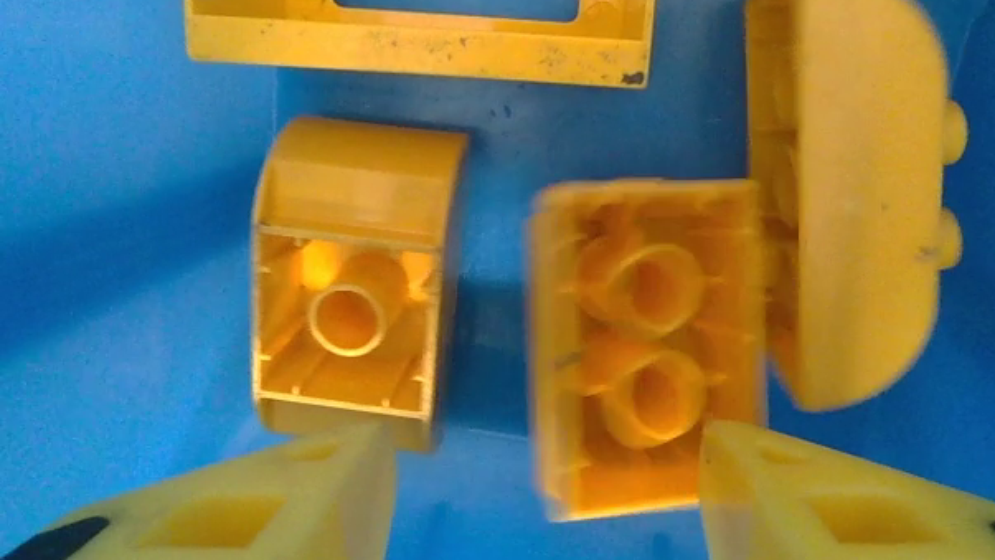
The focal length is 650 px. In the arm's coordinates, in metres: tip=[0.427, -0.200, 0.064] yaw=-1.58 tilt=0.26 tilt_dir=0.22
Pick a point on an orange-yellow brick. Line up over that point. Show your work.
Orange-yellow brick: pixel (652, 346)
Where the gripper would land: (548, 428)
Gap right in the picture: about 0.017 m
Gap up in the picture: about 0.012 m
Picture right, in the arm's axes = (cos(yaw), sin(yaw)) = (cos(-1.58), sin(-1.58)) = (-0.009, -1.000)
Picture up, in the arm's axes = (-sin(yaw), cos(yaw)) = (1.000, -0.009)
Move = gap right * picture right + gap up * picture up = 0.017 * (-0.009, -1.000) + 0.012 * (1.000, -0.009) = (0.012, -0.017) m
Target = tip + move = (0.427, -0.200) + (0.012, -0.017) = (0.439, -0.217) m
Length of the move = sqrt(0.012^2 + (-0.017)^2) = 0.021 m
Lined up already (within 0.02 m)? 0.021 >= 0.02, so no
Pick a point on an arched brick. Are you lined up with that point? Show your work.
Arched brick: pixel (352, 280)
Where the gripper would land: (548, 428)
Gap right in the picture: about -0.032 m
Gap up in the picture: about 0.022 m
Picture right, in the arm's axes = (cos(yaw), sin(yaw)) = (cos(-1.58), sin(-1.58)) = (-0.009, -1.000)
Picture up, in the arm's axes = (-sin(yaw), cos(yaw)) = (1.000, -0.009)
Move = gap right * picture right + gap up * picture up = -0.032 * (-0.009, -1.000) + 0.022 * (1.000, -0.009) = (0.022, 0.032) m
Target = tip + move = (0.427, -0.200) + (0.022, 0.032) = (0.449, -0.168) m
Length of the move = sqrt(0.022^2 + 0.032^2) = 0.039 m
Lined up (within 0.02 m)? 0.039 >= 0.02, so no
